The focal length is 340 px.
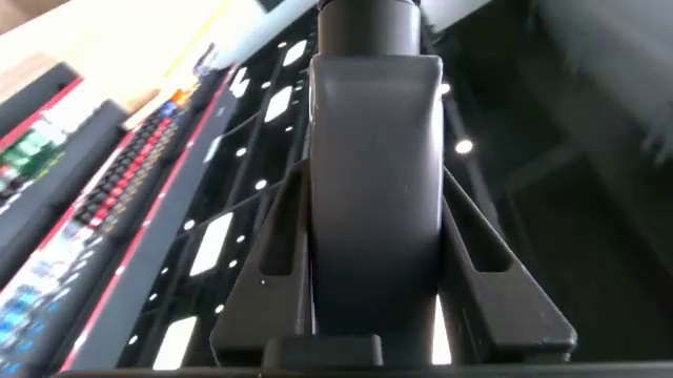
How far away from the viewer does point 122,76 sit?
73.2cm

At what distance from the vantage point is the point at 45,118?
2.169 m

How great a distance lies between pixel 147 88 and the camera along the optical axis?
2.466 ft
